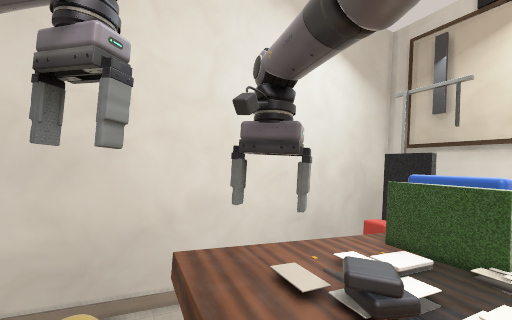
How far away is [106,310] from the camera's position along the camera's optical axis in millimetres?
1487

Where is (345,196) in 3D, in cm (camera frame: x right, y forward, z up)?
(91.5, 245.6, -37.3)

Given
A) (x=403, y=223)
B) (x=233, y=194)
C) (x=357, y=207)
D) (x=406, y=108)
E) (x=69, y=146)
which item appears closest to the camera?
(x=233, y=194)

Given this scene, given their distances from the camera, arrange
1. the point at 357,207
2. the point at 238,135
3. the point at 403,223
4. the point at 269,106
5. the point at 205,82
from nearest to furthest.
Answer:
the point at 269,106, the point at 403,223, the point at 205,82, the point at 238,135, the point at 357,207

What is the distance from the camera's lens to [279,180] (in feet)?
6.87

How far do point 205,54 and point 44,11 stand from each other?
0.94 meters

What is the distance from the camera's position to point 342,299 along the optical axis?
0.36 metres

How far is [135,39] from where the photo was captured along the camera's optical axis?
1585 mm

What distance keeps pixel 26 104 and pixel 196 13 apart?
3.998ft

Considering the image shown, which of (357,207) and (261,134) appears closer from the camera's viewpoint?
(261,134)

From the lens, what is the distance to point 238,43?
1.92 meters

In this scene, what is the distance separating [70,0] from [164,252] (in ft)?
5.51

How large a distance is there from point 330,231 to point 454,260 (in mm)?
1868

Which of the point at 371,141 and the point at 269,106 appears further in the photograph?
the point at 371,141

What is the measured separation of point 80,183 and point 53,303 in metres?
0.70

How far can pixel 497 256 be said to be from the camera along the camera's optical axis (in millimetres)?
505

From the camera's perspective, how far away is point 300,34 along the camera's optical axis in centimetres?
25.5

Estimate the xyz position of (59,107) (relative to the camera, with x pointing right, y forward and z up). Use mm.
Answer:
(-251, 307, 67)

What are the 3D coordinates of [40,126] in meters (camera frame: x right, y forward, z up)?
(-0.259, 0.289, 0.040)

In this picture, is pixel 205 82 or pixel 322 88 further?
pixel 322 88

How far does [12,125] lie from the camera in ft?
4.30

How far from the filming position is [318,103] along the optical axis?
229.8cm

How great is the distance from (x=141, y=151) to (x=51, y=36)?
1434 millimetres
